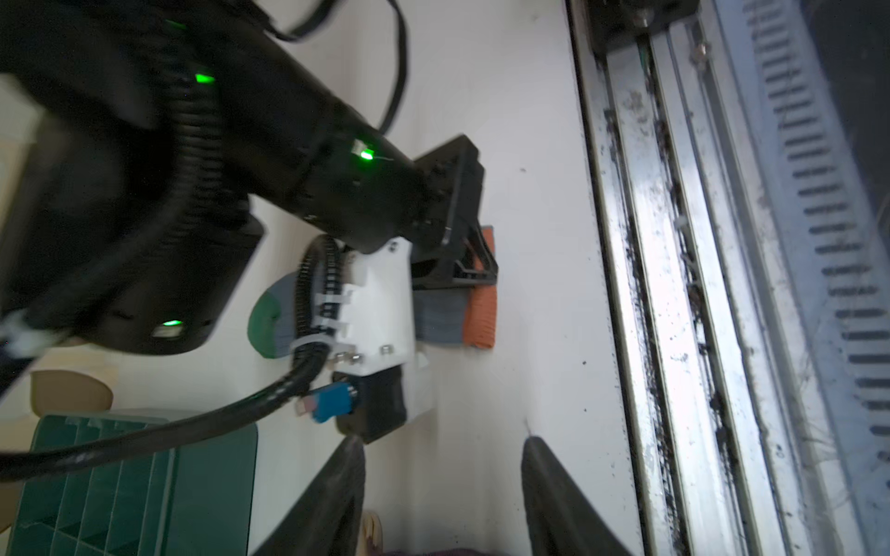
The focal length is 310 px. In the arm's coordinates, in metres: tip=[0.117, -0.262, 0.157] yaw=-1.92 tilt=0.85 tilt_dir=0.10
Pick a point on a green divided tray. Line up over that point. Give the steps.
Green divided tray: at (168, 502)
Spot straight below the gripper: (532, 407)
Gap right in the picture ≈ -0.280 m
Gap up in the picture ≈ -0.071 m
Picture right, in the arm's axes = (cos(yaw), sin(yaw)) = (cos(-1.92), sin(-1.92)) = (-0.342, -0.940)
Picture up, in the arm's axes = (-sin(yaw), cos(yaw)) = (0.940, -0.342)
Move = gap right × picture right + gap up × picture up = -0.280 × (-0.342, -0.940) + (-0.071) × (0.940, -0.342) = (0.029, 0.287) m
Target = tip + move = (0.117, -0.262) + (0.029, 0.287) = (0.146, 0.025) m
Length of the move = √(0.029² + 0.287²) = 0.288 m
Already lined up (within 0.02 m)? 0.288 ≥ 0.02, so no
